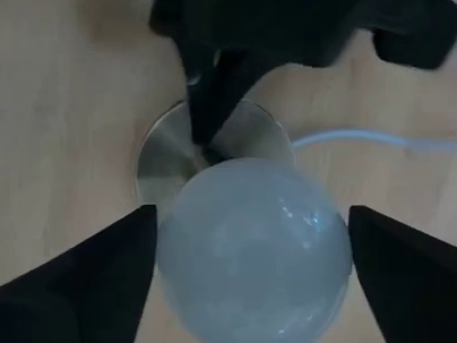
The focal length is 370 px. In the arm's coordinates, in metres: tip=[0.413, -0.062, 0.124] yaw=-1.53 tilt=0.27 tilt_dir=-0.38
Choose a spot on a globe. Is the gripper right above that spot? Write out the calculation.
Globe: at (252, 249)
Going straight down, the gripper lands at: (251, 215)
Error right in the image ≈ -0.001 m
Error up in the image ≈ -0.007 m
Image right, in the arm's axes = (cos(yaw), sin(yaw)) = (cos(-1.53), sin(-1.53)) = (0.041, -0.999)
Image up, in the arm's axes = (-sin(yaw), cos(yaw)) = (0.999, 0.041)
Move = error right × image right + error up × image up = -0.001 × (0.041, -0.999) + (-0.007) × (0.999, 0.041) = (-0.007, 0.001) m
New position = tip + move = (0.413, -0.062) + (-0.007, 0.001) = (0.406, -0.061) m
Length of the move = √((-0.007)² + 0.001²) = 0.007 m
Lined up (within 0.02 m)? 0.007 < 0.02, so yes
